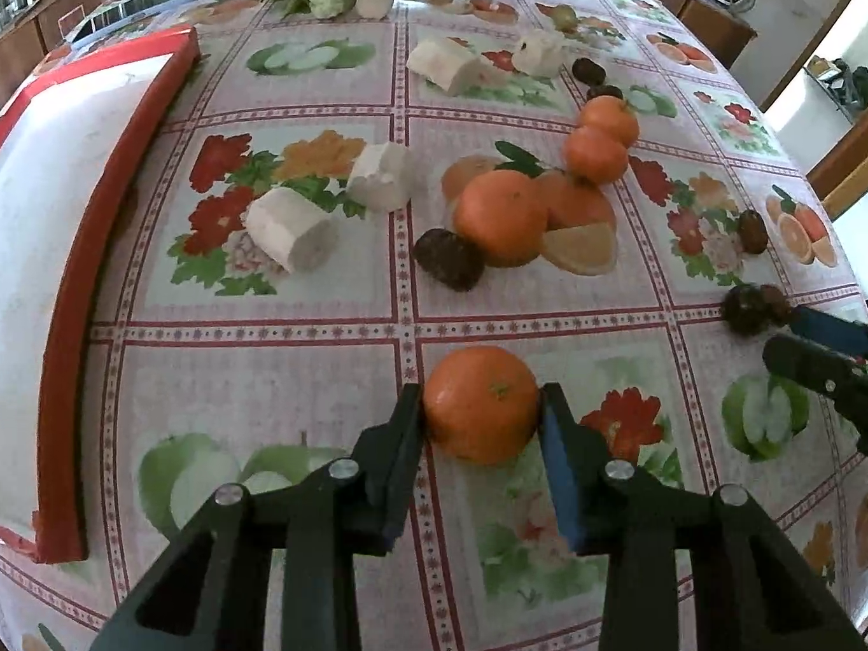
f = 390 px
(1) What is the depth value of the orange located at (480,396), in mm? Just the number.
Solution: 103
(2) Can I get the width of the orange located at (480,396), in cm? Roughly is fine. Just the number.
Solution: 3
